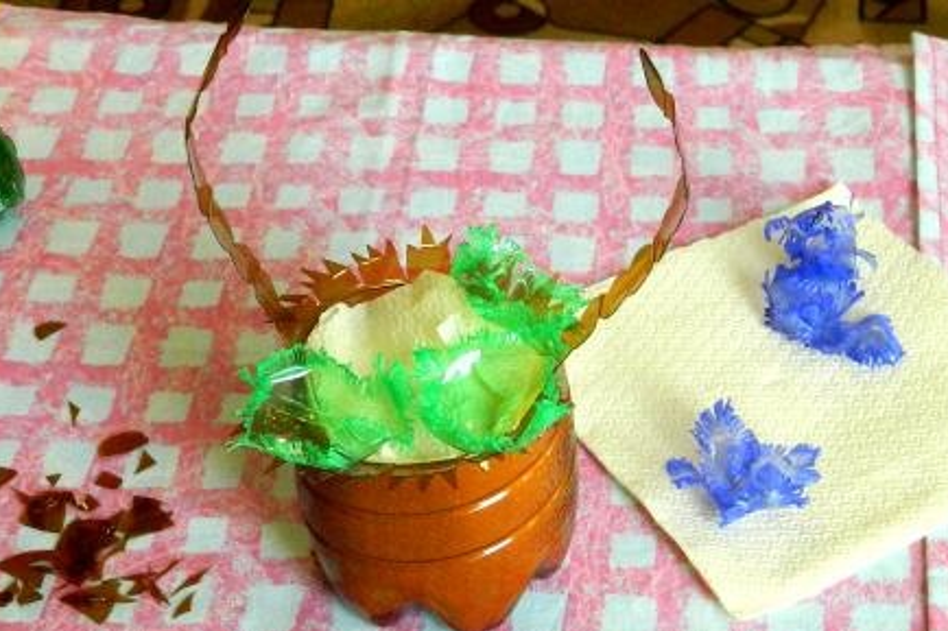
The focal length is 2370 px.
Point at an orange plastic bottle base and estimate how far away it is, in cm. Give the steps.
Pixel: (446, 531)
Edge pixels: (315, 555), (575, 509)
Size in pixels = √((575 − 315)² + (555 − 509)²) = 264 px
Actual size ≈ 9.4 cm
Depth = focal length × actual size / size in pixels = 2370 × 9.4 / 264 = 84.4 cm
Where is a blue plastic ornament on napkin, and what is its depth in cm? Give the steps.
Pixel: (824, 289)
Edge pixels: (791, 217), (861, 363)
Size in pixels = √((861 − 791)² + (363 − 217)²) = 162 px
Actual size ≈ 6.5 cm
Depth = focal length × actual size / size in pixels = 2370 × 6.5 / 162 = 95.1 cm
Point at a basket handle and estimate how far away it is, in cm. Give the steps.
Pixel: (660, 234)
Edge pixels: (573, 350), (676, 101)
Size in pixels = √((676 − 573)² + (350 − 101)²) = 269 px
Actual size ≈ 9.3 cm
Depth = focal length × actual size / size in pixels = 2370 × 9.3 / 269 = 81.9 cm
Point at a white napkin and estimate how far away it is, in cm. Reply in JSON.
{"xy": [826, 405], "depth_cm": 92.7}
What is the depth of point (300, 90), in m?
1.083
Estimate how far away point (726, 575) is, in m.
0.882
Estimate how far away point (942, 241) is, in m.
0.995
